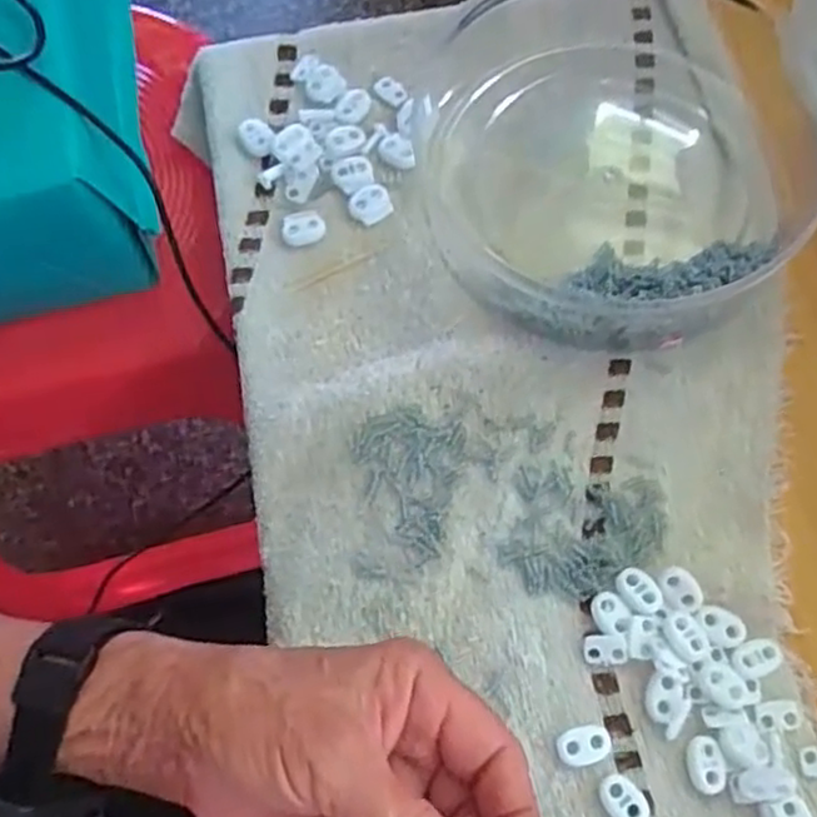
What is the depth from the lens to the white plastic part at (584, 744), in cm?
34.6
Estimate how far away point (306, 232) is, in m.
0.42
